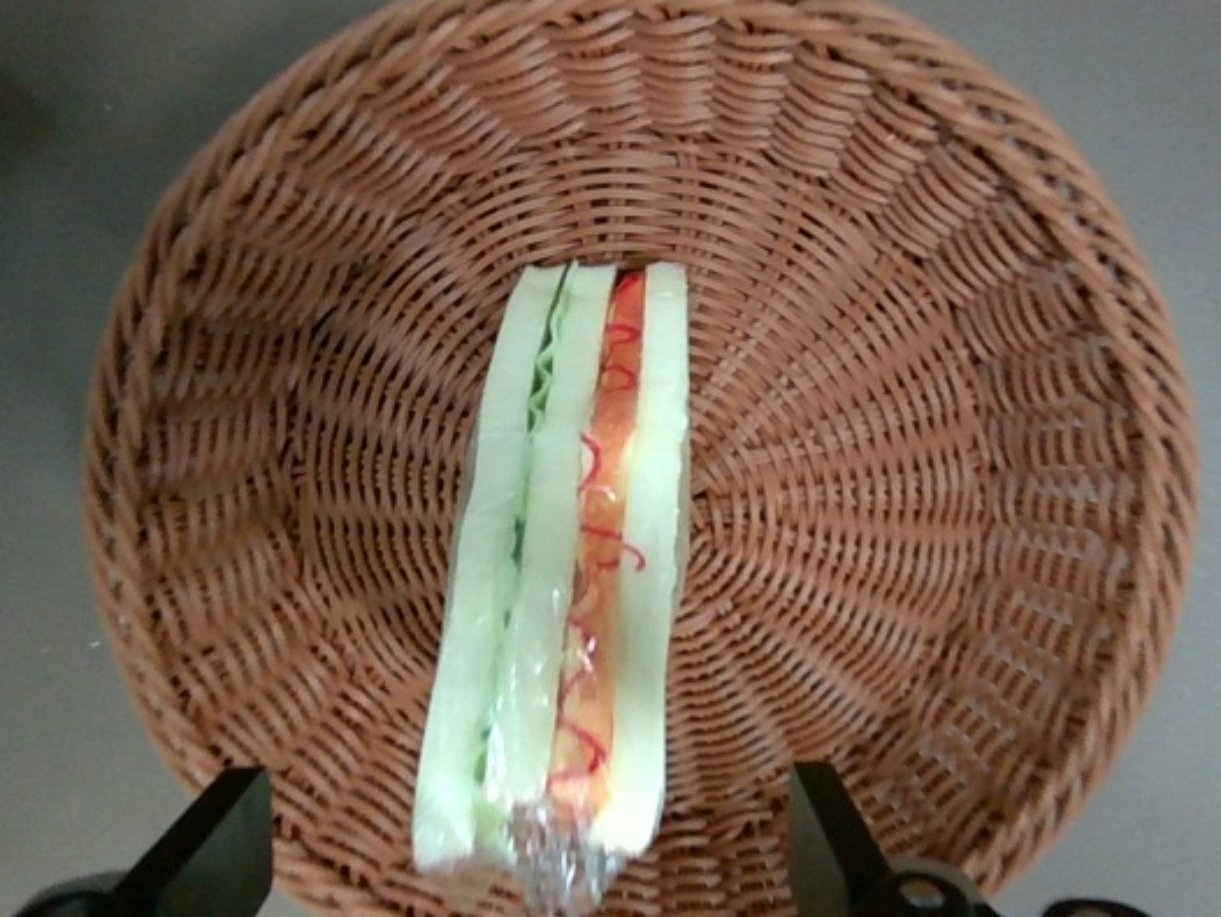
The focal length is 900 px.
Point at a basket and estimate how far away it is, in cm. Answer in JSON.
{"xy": [931, 328], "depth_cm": 27.1}
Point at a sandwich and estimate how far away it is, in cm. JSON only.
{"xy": [560, 586], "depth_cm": 19.7}
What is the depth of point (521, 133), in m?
0.255
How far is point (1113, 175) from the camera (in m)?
0.271
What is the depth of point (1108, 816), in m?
0.311
